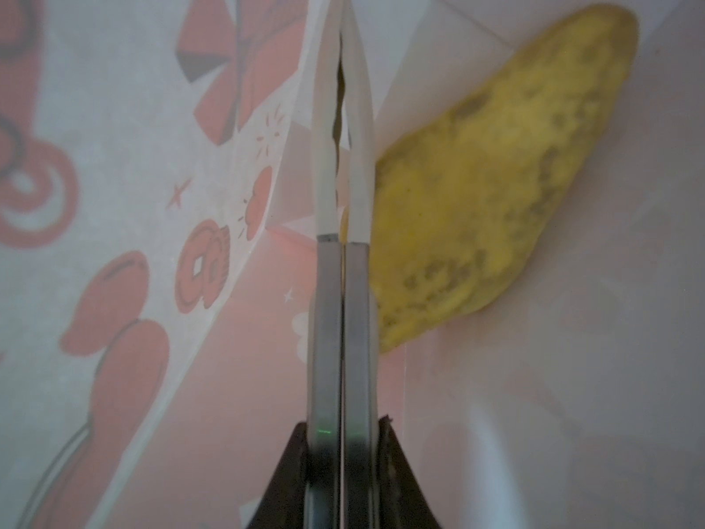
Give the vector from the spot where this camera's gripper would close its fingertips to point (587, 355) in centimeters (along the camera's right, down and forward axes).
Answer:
(11.1, -1.3, 4.4)

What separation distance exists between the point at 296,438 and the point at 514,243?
0.129m

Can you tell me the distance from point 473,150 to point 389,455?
128 millimetres

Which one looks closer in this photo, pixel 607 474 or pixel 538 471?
pixel 607 474

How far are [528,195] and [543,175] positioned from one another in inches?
0.39

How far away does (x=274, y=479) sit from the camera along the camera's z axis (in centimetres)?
6.9

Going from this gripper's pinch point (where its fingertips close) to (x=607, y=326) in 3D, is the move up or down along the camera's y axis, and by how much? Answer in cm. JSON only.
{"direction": "up", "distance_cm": 2.6}

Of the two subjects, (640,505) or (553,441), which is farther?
(553,441)

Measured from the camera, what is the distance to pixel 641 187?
129 millimetres

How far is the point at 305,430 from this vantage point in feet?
0.282

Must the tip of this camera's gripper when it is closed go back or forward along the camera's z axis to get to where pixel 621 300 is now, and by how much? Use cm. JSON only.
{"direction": "forward", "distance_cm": 3.8}

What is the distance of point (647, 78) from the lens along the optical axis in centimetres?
13.0

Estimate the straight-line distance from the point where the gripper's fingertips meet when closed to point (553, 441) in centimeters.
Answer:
11.4

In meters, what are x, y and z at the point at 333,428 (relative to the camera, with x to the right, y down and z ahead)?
(-0.005, 0.042, 0.081)

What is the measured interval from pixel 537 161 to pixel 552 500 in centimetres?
14.5

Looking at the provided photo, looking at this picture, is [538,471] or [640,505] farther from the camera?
[538,471]

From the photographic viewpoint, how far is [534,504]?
144 mm

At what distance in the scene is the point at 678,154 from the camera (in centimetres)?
12.3

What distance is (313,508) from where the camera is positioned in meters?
0.074

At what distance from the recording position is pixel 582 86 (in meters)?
0.130

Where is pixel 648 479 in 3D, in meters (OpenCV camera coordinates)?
(0.111, 0.075, 0.115)

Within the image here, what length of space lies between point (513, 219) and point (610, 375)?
74 millimetres

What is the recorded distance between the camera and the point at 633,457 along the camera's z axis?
0.119m

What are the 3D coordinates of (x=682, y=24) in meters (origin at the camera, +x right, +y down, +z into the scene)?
(0.132, -0.090, 0.125)

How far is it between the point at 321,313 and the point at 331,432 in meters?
0.030
